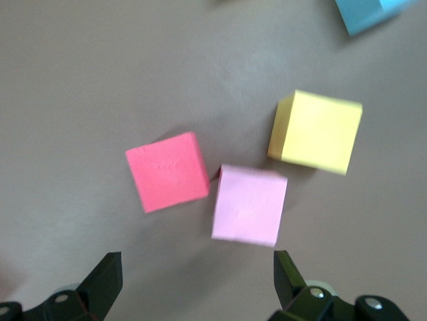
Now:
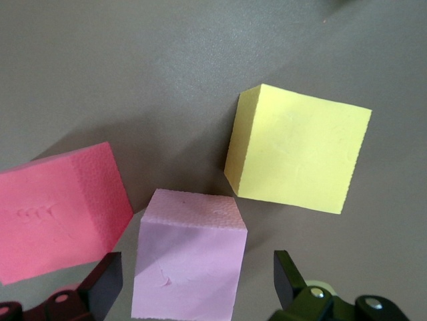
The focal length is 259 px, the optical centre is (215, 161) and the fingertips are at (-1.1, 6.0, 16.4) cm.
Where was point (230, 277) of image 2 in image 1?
[276, 209]
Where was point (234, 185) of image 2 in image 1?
[278, 152]
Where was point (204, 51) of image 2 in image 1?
[255, 75]
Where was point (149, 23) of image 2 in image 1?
[222, 58]
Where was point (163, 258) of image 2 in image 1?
[235, 197]
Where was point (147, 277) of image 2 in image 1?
[224, 210]
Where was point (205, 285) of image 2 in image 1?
[260, 215]
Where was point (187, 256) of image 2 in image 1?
[249, 196]
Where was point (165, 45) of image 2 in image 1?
[231, 71]
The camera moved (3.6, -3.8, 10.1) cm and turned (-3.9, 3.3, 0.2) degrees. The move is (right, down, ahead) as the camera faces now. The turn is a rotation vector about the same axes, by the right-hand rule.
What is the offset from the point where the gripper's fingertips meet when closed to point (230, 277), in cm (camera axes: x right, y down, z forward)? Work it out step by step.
Match in image 1: (276, 209)
Lens distortion: small
Without the rotation = (276, 209) rotated by (3.9, -3.3, -0.2) degrees = (260, 190)
Parallax in y = 190 − 277 = -87 px
Pixels from centre = 190 − 161 = 29 px
Depth = (focal length × move down − pixels from centre × move ahead) / parallax = (259 × (-3.8) − 29 × 10.1) / (-87) = (-984.2 − 292.9) / (-87) = -1277.1 / (-87) = 14.7 cm
Right of the camera = (x − centre x) × depth / focal length = (230 − 215) × 14.7 / 259 = 0.9 cm
Down from the camera = (y − centre y) × depth / focal length = (277 − 161) × 14.7 / 259 = 6.6 cm
Offset = (right, down, depth) − fingertips = (0.9, 6.6, 14.7) − (-1.1, 6.0, 16.4) = (2.0, 0.6, -1.7) cm
Between the fingers? yes
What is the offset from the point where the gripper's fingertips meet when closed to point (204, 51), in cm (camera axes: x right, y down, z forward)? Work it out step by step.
Match in image 1: (255, 75)
Lens distortion: small
Without the rotation = (255, 75) rotated by (3.9, -3.3, -0.2) degrees = (240, 56)
Parallax in x = 240 − 204 = 36 px
Pixels from centre = 240 − 215 = 25 px
Depth = (focal length × move right − pixels from centre × move ahead) / parallax = (259 × 3.6 − 25 × 10.1) / 36 = (932.4 − 252.5) / 36 = 679.9 / 36 = 18.9 cm
Right of the camera = (x − centre x) × depth / focal length = (204 − 215) × 18.9 / 259 = -0.8 cm
Down from the camera = (y − centre y) × depth / focal length = (51 − 161) × 18.9 / 259 = -8.0 cm
Offset = (right, down, depth) − fingertips = (-0.8, -8.0, 18.9) − (-1.1, 6.0, 16.4) = (0.3, -14.0, 2.5) cm
Between the fingers? no
